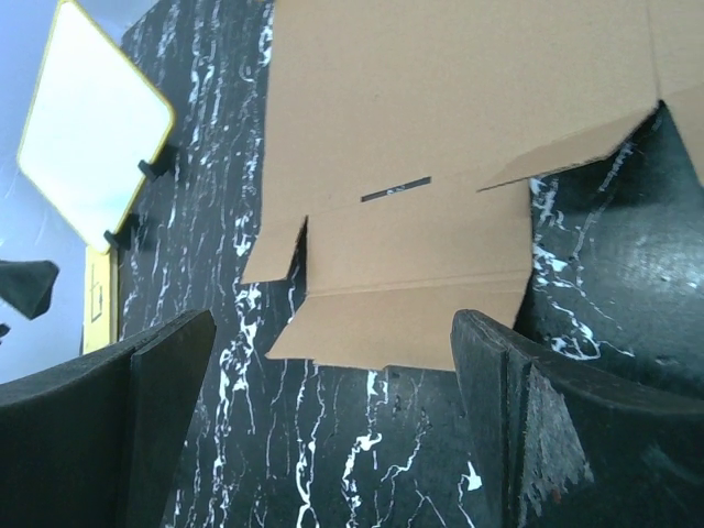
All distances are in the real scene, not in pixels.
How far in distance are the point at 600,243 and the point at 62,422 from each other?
0.205m

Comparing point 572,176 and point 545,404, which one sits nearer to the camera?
point 545,404

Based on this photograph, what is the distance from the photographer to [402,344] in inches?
8.81

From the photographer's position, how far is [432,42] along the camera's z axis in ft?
0.903

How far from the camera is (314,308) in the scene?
0.315 metres

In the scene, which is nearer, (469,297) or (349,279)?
(469,297)

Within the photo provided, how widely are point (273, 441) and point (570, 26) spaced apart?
34.5 centimetres

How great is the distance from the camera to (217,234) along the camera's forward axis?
1.520ft

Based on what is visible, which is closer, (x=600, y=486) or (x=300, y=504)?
(x=600, y=486)

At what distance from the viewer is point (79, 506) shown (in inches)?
3.14

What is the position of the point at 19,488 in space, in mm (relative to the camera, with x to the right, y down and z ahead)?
(-51, 34, 65)

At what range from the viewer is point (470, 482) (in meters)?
0.228

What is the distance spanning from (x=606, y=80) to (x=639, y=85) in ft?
0.048

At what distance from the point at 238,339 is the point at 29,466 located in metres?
0.350

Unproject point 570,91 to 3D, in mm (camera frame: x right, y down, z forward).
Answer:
(106, -86, 209)

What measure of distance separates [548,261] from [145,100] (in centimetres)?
51.9

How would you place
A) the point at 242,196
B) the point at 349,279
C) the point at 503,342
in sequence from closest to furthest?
the point at 503,342 < the point at 349,279 < the point at 242,196

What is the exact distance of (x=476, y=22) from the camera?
253 millimetres

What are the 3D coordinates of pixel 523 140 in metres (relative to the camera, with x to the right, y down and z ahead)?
(0.089, -0.067, 0.225)

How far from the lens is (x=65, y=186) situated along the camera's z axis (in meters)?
0.653

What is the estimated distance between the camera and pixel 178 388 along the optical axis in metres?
0.121

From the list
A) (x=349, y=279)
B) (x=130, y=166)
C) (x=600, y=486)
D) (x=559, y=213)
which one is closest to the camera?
(x=600, y=486)

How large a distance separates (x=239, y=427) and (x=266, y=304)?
0.118m
